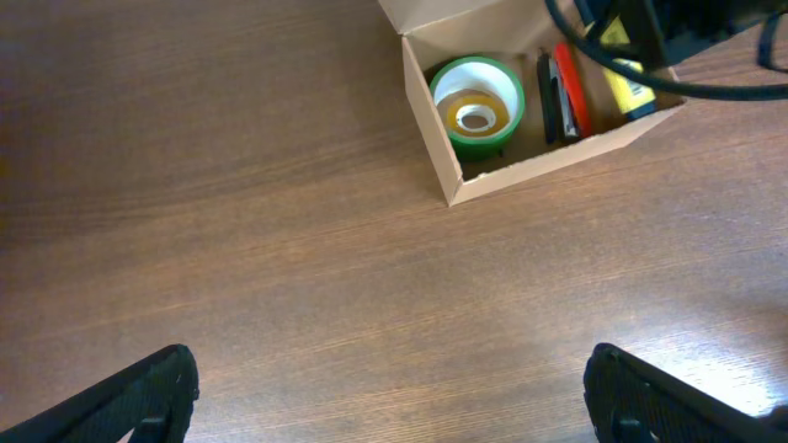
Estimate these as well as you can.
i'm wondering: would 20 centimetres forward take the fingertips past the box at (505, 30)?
No
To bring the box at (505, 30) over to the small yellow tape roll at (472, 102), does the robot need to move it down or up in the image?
Down
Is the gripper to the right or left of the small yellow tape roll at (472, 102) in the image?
Left
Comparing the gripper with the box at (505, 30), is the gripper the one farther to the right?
No
